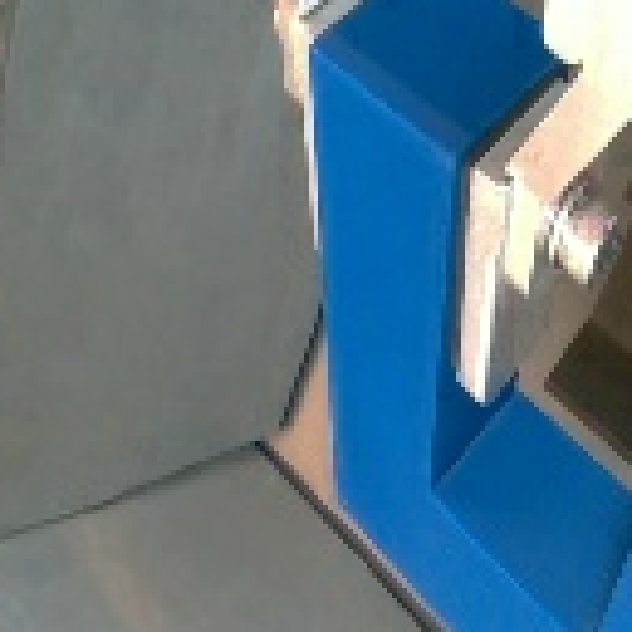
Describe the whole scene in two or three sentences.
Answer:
A thick, bright blue angular piece fills much of the right side, with pale metallic-looking parts and a shiny bolt-like piece beside it. On the left are flat grey panels, one upright and one lower down, with a dark line where they meet. A narrow strip of tan surface shows between the panels and the blue piece.
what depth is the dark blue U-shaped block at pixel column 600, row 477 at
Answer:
16 cm
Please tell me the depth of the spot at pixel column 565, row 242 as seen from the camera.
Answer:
11 cm
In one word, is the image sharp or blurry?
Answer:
Blurry
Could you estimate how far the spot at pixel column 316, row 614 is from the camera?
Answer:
47 cm
